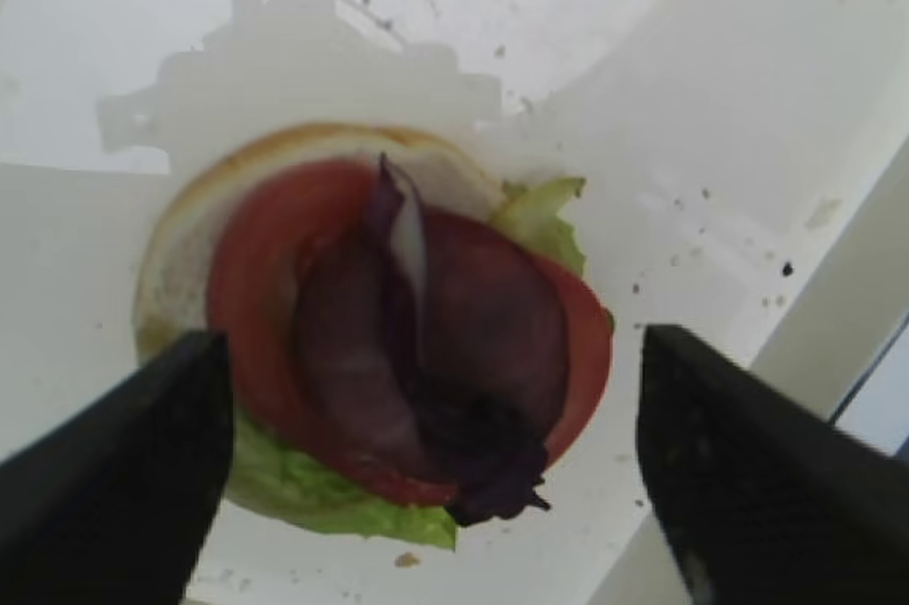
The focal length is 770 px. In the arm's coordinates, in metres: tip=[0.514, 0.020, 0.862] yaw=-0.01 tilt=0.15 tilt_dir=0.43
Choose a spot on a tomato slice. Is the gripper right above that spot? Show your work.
Tomato slice: at (301, 208)
Spot straight below the gripper: (424, 335)
Error right in the image ≈ -0.020 m
Error up in the image ≈ 0.016 m
Image right, in the arm's axes = (cos(yaw), sin(yaw)) = (cos(-0.01), sin(-0.01)) = (1.000, -0.010)
Image up, in the arm's axes = (-sin(yaw), cos(yaw)) = (0.010, 1.000)
Move = error right * image right + error up * image up = -0.020 * (1.000, -0.010) + 0.016 * (0.010, 1.000) = (-0.020, 0.016) m
Goal = tip + move = (0.514, 0.020) + (-0.020, 0.016) = (0.494, 0.036) m
Length of the move = sqrt((-0.020)^2 + 0.016^2) = 0.026 m
Lined up (within 0.02 m)? 0.026 >= 0.02, so no
